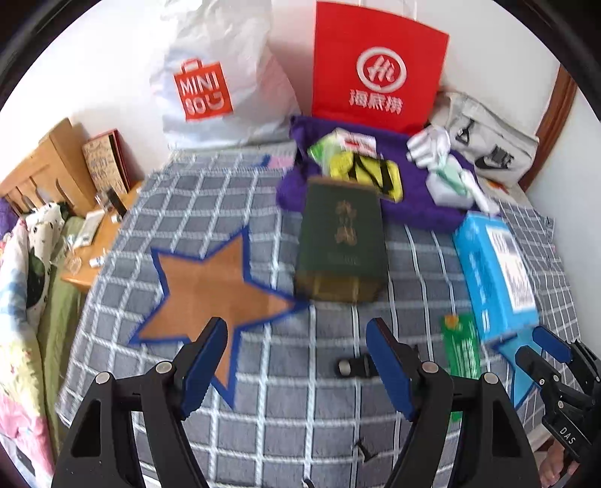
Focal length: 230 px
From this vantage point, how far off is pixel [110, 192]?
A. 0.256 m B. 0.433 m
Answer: B. 0.433 m
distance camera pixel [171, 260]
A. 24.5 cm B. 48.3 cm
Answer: A. 24.5 cm
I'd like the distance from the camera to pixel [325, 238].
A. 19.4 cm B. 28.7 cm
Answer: A. 19.4 cm
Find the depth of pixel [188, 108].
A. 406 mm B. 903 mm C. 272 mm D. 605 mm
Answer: C. 272 mm
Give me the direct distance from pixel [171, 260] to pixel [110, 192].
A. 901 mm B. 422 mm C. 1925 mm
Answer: B. 422 mm
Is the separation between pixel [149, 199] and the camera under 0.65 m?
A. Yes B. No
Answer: A. Yes
